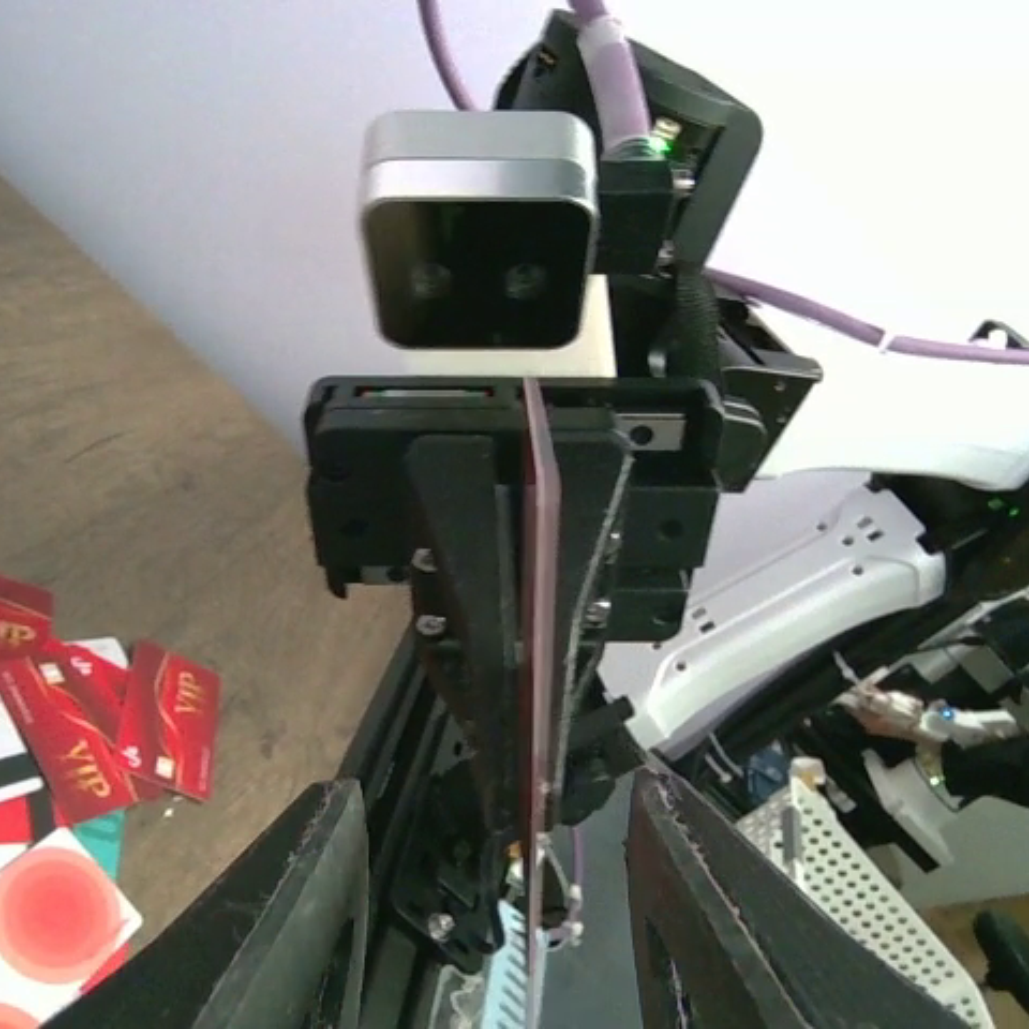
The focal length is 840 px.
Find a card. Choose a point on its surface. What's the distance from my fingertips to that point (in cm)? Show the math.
Where the fingertips would meet: at (498, 828), depth ≈ 9.5 cm
Card: at (168, 734), depth ≈ 43.2 cm
Ahead = object depth − fingertip depth = 43.2 − 9.5 = 33.7 cm
Right of the fingertips ≈ -16.8 cm
Down from the fingertips ≈ 7.5 cm
Distance = √(ahead² + right² + down²) = √(33.7² + (-16.8)² + 7.5²) = 38.4 cm
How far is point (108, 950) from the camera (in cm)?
33.6
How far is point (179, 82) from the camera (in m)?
0.714
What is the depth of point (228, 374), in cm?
79.0
